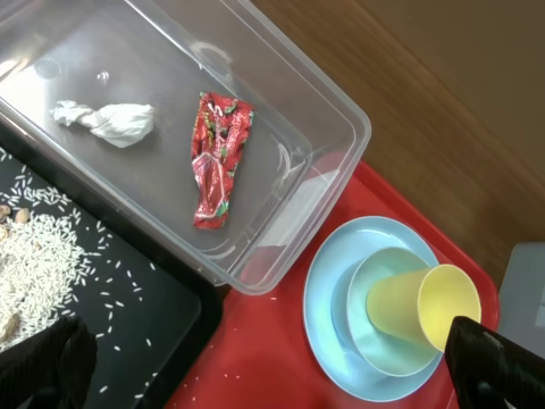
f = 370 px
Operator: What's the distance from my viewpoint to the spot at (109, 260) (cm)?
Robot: 30.8 cm
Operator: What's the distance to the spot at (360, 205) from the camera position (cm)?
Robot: 41.8 cm
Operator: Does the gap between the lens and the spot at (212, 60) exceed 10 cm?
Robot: Yes
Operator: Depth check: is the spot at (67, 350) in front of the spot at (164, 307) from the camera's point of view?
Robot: Yes
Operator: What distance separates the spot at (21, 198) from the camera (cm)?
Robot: 29.2 cm
